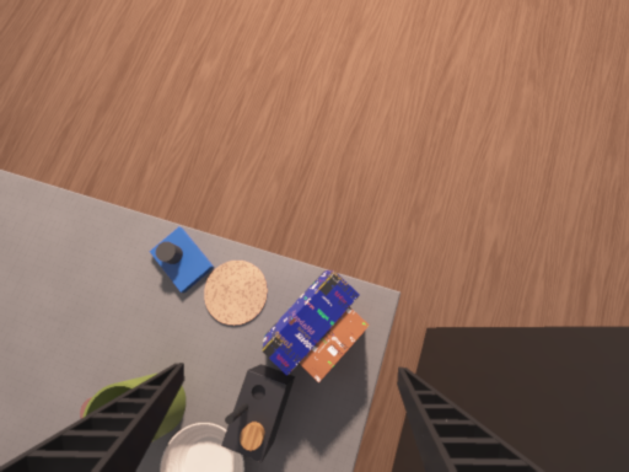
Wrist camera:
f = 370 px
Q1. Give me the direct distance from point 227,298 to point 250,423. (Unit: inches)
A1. 6.6 in

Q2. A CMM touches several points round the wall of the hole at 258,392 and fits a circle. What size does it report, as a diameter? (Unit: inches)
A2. 0.6 in

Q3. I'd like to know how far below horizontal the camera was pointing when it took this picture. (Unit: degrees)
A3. 75°

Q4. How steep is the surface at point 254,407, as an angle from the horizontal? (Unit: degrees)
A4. 1°

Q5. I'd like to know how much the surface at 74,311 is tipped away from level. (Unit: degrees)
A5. 0°

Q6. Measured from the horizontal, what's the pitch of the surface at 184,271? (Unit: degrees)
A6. 0°

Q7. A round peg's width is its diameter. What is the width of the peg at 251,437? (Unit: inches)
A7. 0.9 in

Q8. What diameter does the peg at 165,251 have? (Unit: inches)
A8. 1.1 in

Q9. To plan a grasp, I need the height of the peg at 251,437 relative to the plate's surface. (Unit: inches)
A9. 0.6 in

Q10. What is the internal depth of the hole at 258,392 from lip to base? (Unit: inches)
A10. 0.3 in

